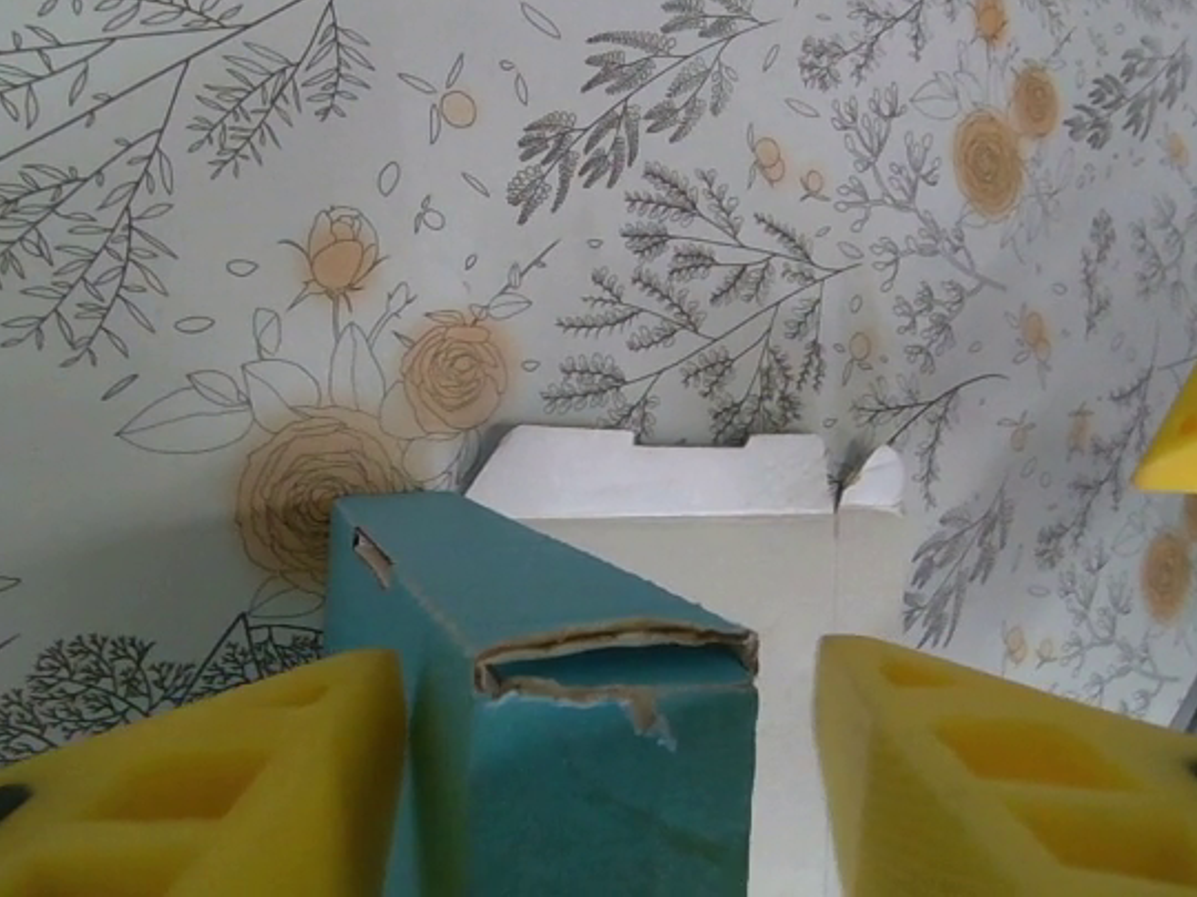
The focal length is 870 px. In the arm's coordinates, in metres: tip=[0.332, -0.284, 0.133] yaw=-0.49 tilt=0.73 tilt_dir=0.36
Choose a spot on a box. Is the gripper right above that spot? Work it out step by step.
Box: pixel (584, 703)
Where the gripper would land: (604, 682)
Gap right in the picture ≈ -0.010 m
Gap up in the picture ≈ 0.002 m
Picture right, in the arm's axes = (cos(yaw), sin(yaw)) = (cos(-0.49), sin(-0.49)) = (0.882, -0.471)
Picture up, in the arm's axes = (-sin(yaw), cos(yaw)) = (0.471, 0.882)
Move = gap right × picture right + gap up × picture up = -0.010 × (0.882, -0.471) + 0.002 × (0.471, 0.882) = (-0.008, 0.006) m
Goal = tip + move = (0.332, -0.284) + (-0.008, 0.006) = (0.324, -0.278) m
Distance to move = √((-0.008)² + 0.006²) = 0.010 m
Lined up (within 0.02 m)? 0.010 < 0.02, so yes
